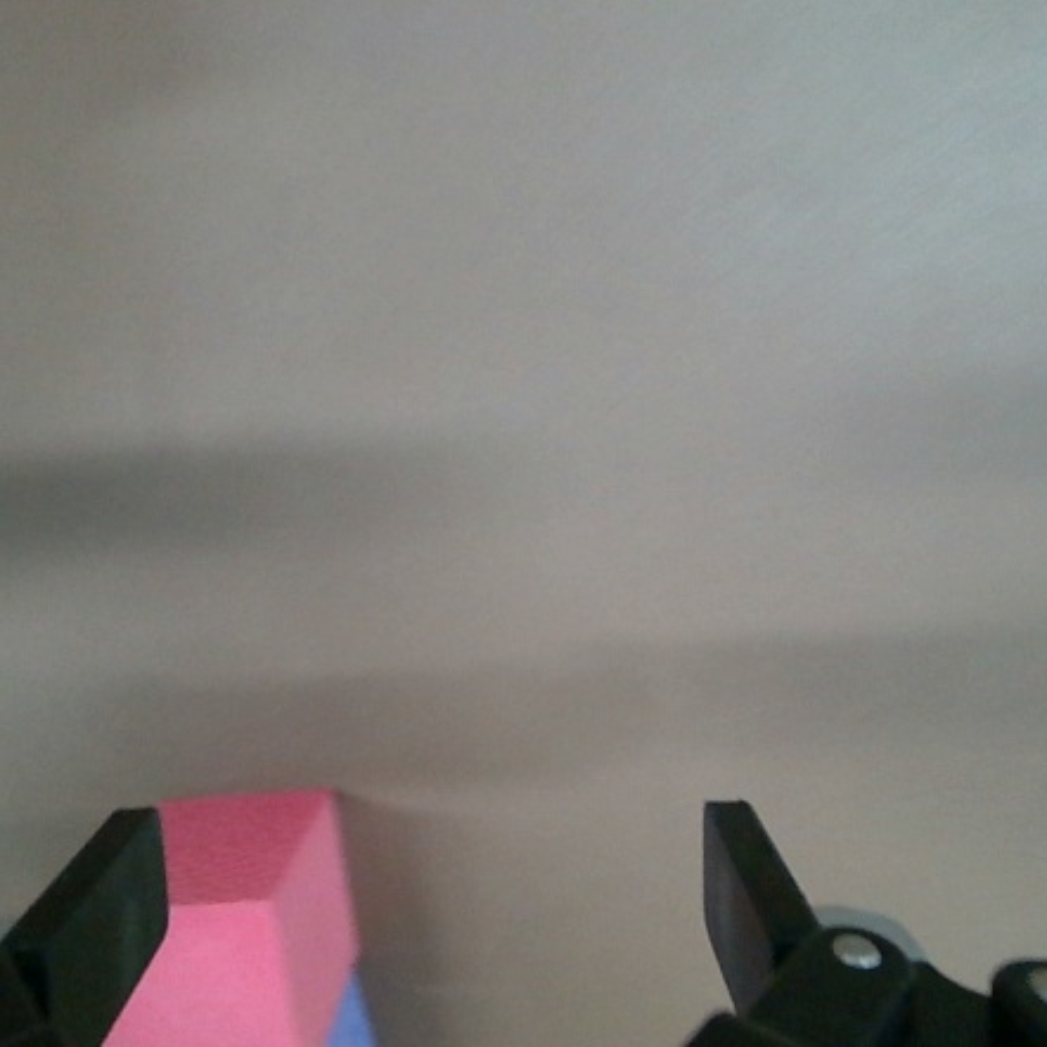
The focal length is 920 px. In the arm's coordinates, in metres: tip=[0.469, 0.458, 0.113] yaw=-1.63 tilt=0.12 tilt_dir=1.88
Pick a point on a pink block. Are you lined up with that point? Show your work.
Pink block: pixel (252, 962)
Spot straight below the gripper: (500, 620)
Offset right in the picture ≈ -0.057 m
Offset up in the picture ≈ -0.068 m
Picture right, in the arm's axes = (cos(yaw), sin(yaw)) = (cos(-1.63), sin(-1.63)) = (-0.059, -0.998)
Picture up, in the arm's axes = (-sin(yaw), cos(yaw)) = (0.998, -0.059)
Move = offset right * picture right + offset up * picture up = -0.057 * (-0.059, -0.998) + (-0.068) * (0.998, -0.059) = (-0.065, 0.061) m
New position = tip + move = (0.469, 0.458) + (-0.065, 0.061) = (0.404, 0.519) m
Distance to move = sqrt((-0.065)^2 + 0.061^2) = 0.089 m
Lined up (within 0.02 m)? 0.089 >= 0.02, so no
